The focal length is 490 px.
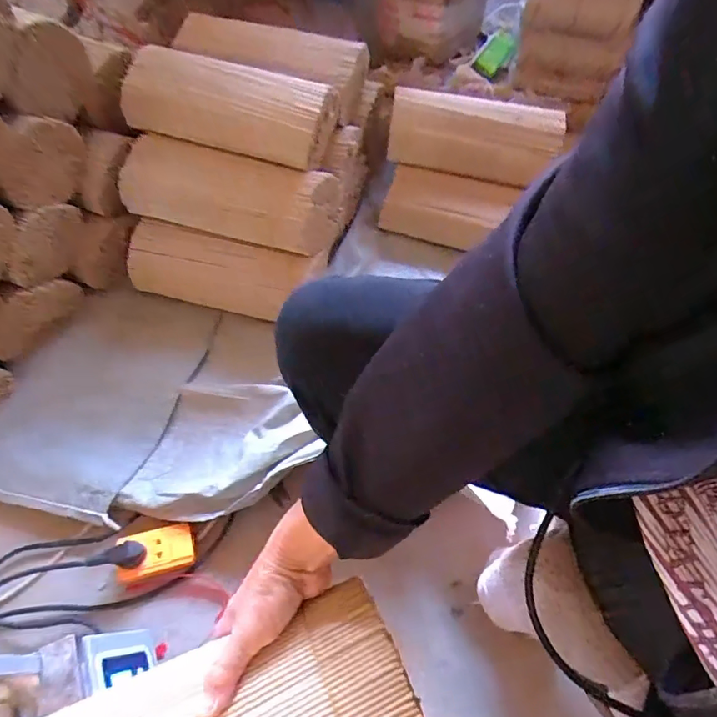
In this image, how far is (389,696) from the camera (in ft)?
1.081

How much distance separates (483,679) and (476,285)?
22.89 inches

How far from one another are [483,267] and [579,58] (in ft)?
4.868

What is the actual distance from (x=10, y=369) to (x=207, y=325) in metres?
0.318

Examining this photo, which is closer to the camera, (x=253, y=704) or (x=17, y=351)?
(x=253, y=704)

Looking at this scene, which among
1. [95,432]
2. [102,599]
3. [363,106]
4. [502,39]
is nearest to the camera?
[102,599]

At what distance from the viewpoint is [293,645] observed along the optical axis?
13.75 inches

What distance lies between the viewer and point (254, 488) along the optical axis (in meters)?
0.641

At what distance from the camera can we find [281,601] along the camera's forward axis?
1.169 feet

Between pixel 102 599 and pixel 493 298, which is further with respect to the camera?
pixel 102 599

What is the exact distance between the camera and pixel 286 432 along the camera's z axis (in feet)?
2.238

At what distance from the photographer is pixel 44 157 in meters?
0.733

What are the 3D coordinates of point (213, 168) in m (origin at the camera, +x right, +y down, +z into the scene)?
(-0.229, -0.298, 0.770)

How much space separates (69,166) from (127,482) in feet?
1.664

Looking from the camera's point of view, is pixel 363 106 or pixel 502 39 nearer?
pixel 363 106

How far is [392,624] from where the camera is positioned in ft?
2.141

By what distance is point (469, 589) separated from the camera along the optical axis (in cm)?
67.3

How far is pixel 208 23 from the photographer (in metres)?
0.846

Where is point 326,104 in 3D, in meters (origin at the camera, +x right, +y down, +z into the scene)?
(-0.048, -0.383, 0.738)

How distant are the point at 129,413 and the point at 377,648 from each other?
0.559m

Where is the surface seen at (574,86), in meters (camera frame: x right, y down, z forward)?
(0.637, -0.805, 1.447)

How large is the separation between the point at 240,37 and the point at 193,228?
33.9 centimetres

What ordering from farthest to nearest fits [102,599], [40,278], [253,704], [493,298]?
1. [40,278]
2. [102,599]
3. [253,704]
4. [493,298]
